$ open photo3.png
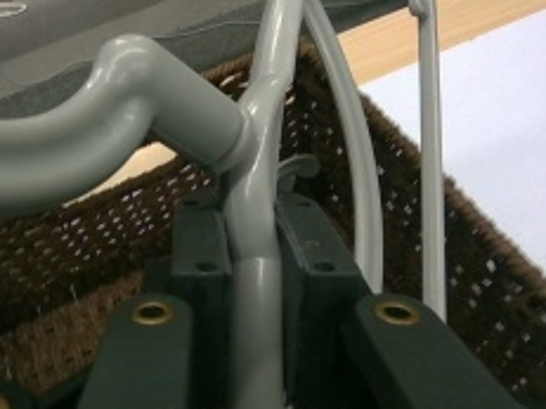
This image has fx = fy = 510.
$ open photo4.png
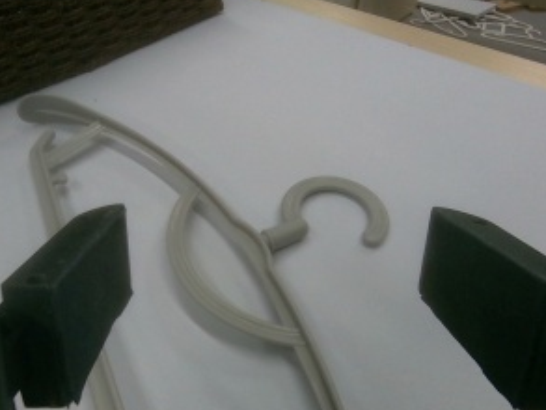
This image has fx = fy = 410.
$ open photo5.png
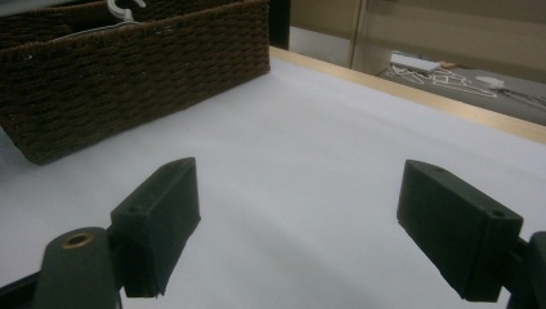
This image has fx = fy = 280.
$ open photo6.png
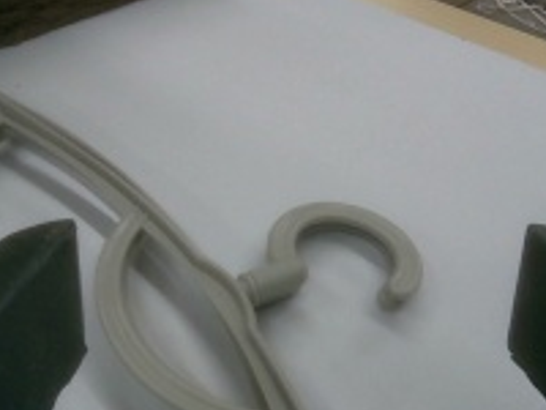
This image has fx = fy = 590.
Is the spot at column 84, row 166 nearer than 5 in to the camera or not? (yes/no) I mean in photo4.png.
No.
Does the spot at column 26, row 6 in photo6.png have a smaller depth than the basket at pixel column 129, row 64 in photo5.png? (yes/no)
No.
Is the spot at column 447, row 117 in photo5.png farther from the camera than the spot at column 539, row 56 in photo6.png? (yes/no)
No.
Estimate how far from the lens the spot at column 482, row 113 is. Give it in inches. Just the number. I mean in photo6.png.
14.3
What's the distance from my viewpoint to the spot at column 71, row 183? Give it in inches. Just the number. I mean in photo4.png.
10.5
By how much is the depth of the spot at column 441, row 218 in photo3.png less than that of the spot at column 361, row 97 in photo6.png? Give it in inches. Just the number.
6.9
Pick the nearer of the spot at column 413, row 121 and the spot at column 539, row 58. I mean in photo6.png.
spot at column 413, row 121
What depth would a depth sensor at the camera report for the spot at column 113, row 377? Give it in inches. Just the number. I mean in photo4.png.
7.1
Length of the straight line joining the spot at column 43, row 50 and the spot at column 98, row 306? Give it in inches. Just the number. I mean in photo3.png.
61.2
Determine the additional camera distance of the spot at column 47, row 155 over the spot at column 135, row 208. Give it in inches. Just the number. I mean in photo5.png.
9.7
